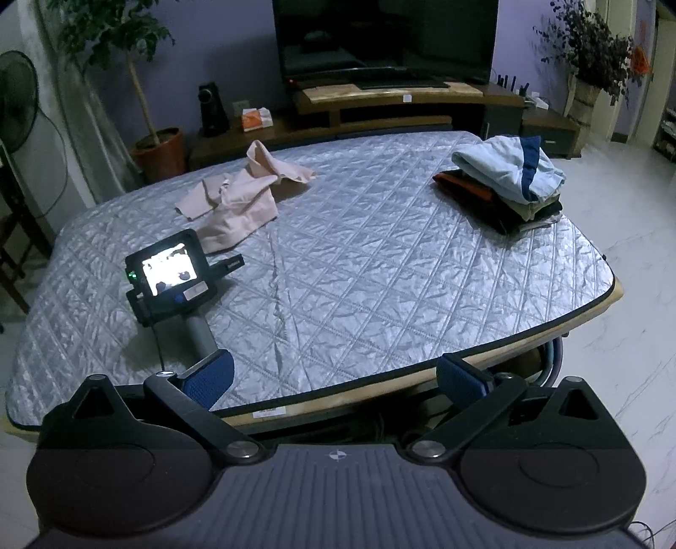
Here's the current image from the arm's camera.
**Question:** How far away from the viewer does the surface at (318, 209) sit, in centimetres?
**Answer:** Its depth is about 61 centimeters.

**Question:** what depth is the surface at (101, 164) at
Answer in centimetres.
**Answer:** Maybe 101 centimeters.

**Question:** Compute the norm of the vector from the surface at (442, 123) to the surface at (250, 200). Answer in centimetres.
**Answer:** Around 111 centimeters.

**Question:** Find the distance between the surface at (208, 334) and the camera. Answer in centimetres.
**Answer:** I'd estimate 37 centimeters.

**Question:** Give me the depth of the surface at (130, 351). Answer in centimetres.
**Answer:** I'd estimate 41 centimeters.

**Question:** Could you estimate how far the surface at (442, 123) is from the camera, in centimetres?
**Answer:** Roughly 125 centimeters.

